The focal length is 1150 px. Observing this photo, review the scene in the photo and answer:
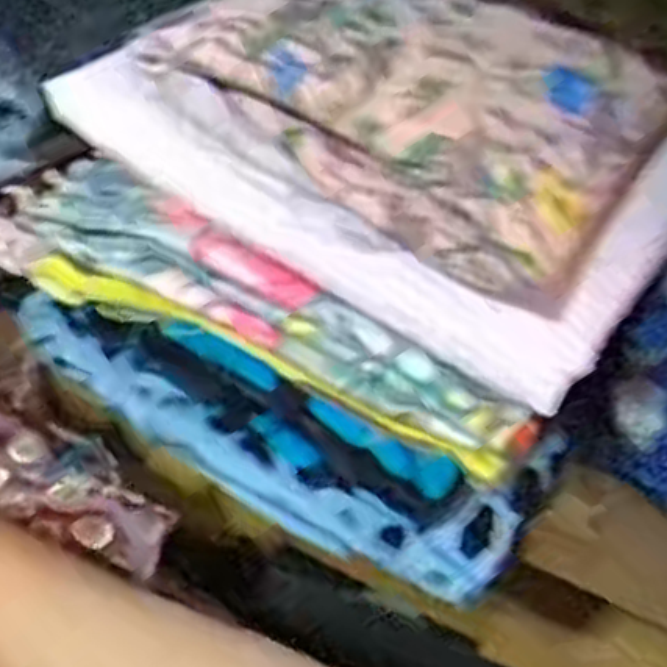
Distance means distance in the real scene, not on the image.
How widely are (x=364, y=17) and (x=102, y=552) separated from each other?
0.856ft

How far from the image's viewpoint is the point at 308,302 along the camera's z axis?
37.9 cm

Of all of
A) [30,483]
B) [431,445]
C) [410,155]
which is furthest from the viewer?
[30,483]

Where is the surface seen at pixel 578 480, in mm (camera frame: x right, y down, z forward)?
(90, 54, 430)

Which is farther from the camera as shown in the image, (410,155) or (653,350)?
(653,350)

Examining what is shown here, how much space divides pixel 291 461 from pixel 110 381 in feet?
0.261

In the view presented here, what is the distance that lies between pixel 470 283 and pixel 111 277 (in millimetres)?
136

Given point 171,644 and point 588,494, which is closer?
point 171,644

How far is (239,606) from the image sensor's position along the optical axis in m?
0.659

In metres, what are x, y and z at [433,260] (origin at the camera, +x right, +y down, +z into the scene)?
(0.030, -0.023, 0.354)

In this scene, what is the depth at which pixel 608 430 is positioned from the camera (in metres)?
0.396

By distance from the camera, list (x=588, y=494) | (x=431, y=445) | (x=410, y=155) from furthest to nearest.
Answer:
(x=588, y=494) > (x=431, y=445) > (x=410, y=155)

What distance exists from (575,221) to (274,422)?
12.3cm

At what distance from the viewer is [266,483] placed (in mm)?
413

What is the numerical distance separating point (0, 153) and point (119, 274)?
3.06 inches

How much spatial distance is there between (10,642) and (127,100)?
19.7 cm

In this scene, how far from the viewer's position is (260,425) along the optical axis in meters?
0.404

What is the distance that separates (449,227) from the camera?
345mm

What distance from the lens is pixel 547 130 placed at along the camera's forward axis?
14.20 inches

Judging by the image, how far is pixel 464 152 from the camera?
0.342m

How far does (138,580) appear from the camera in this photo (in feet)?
1.632

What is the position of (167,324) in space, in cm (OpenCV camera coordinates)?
(-5.8, -0.3, 40.4)
